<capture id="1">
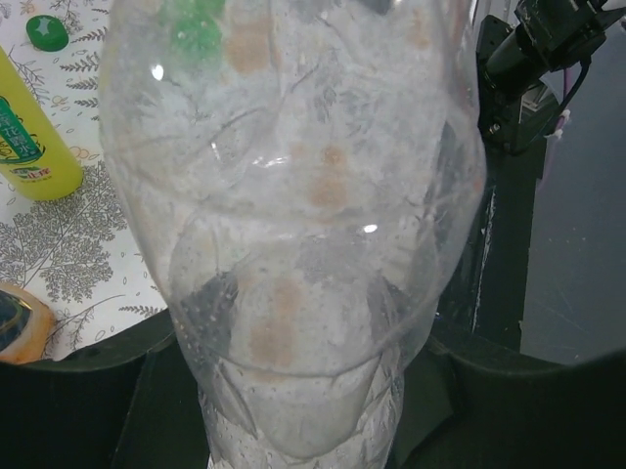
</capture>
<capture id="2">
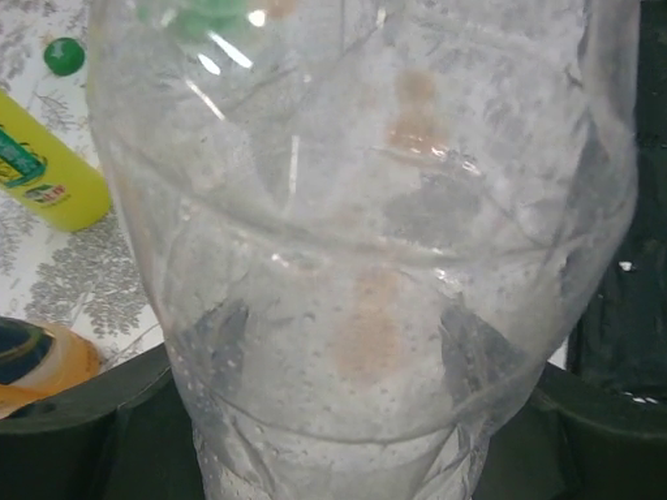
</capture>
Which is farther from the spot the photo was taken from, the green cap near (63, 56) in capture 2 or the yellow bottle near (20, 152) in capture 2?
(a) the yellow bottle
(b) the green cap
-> (b)
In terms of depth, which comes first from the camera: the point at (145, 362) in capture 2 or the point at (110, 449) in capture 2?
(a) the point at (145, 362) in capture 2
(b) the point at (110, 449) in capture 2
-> (b)
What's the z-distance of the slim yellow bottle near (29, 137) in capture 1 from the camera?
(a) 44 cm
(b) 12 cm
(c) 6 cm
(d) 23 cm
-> (d)
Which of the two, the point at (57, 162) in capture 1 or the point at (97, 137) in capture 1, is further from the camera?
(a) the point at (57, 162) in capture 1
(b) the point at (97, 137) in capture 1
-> (b)
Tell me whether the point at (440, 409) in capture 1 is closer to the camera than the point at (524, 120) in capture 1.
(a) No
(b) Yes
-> (b)
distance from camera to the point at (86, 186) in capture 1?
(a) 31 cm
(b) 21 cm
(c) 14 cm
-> (a)
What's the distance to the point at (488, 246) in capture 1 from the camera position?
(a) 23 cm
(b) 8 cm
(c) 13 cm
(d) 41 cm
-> (d)
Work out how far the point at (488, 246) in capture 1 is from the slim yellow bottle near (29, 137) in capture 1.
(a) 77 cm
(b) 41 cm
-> (b)
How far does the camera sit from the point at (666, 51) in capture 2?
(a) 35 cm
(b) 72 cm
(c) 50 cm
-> (a)
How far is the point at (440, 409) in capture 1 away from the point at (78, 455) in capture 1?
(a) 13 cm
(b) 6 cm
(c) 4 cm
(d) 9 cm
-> (b)
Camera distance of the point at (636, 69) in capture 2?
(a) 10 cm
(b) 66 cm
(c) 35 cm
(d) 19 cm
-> (c)
